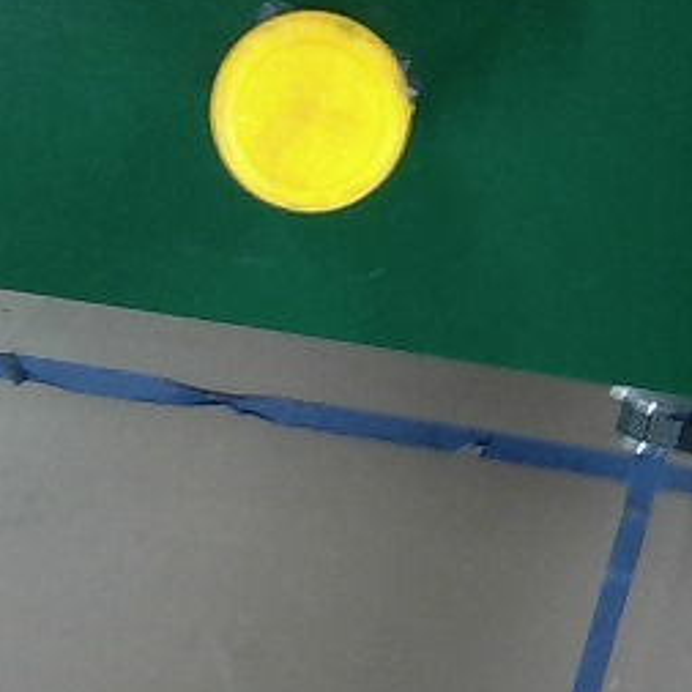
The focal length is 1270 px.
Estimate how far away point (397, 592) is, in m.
0.438
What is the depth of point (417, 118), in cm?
31.4
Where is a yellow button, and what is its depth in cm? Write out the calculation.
Position in the image: (313, 102)
Edge pixels: (211, 112), (411, 112)
Size in the image = 411 - 211 = 200 px
True size ≈ 4.3 cm
Distance from the camera = focal length * true size / size in the image = 1270 * 4.3 / 200 = 27.3 cm
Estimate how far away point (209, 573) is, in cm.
43.5
